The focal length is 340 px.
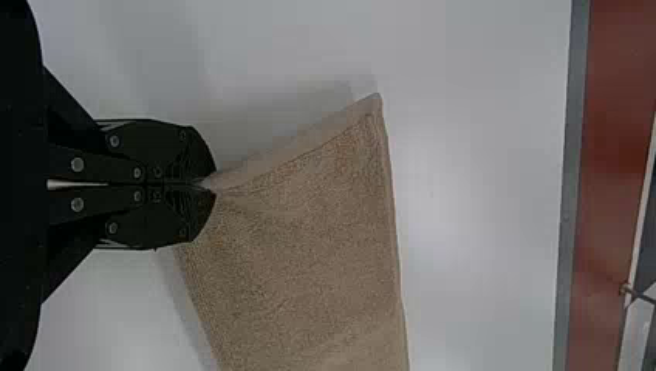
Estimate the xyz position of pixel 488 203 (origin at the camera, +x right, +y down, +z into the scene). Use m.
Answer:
(0.175, 0.021, 0.364)

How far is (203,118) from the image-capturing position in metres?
0.221

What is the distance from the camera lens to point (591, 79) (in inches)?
72.57

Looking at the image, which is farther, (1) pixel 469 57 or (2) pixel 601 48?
(2) pixel 601 48

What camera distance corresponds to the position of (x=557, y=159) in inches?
15.60

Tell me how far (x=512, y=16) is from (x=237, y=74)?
26.1 cm

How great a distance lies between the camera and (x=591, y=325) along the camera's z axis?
2.798 m

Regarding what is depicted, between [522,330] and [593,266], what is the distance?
106.65 inches

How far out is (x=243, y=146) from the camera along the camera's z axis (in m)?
0.237

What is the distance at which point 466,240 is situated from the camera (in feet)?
1.197

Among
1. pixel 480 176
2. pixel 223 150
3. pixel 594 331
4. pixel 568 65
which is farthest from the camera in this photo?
pixel 594 331

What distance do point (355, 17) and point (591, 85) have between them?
2.214 meters

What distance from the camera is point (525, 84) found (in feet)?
1.113

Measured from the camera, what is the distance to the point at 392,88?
277mm

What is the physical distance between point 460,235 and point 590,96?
2104 millimetres

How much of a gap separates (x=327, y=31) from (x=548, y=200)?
1.130ft

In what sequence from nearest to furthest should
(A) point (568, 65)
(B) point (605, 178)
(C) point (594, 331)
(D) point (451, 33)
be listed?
(D) point (451, 33), (A) point (568, 65), (B) point (605, 178), (C) point (594, 331)

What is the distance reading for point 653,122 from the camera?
7.603 ft

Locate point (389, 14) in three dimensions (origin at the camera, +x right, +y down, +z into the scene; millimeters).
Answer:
(47, -131, 258)

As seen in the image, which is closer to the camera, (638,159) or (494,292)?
(494,292)

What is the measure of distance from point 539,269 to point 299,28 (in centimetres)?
42.9

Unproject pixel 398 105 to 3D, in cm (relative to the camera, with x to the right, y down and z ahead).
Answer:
(5.9, -6.6, 28.3)
